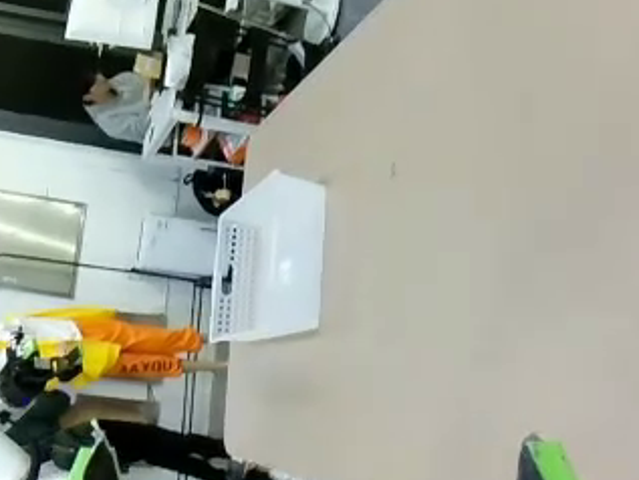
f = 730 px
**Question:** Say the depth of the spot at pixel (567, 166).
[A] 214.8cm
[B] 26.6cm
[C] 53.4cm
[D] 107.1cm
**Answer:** [C] 53.4cm

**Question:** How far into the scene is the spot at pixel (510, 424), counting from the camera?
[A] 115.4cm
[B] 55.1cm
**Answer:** [B] 55.1cm

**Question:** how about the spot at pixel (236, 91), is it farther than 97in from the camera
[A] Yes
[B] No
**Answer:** [A] Yes

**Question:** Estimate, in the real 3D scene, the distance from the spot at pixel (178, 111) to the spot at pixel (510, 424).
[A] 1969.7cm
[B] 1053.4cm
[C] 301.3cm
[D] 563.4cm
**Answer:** [C] 301.3cm

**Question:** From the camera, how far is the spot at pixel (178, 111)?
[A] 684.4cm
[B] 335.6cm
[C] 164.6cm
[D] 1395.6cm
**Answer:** [B] 335.6cm

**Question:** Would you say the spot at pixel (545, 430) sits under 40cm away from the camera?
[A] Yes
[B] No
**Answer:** [B] No

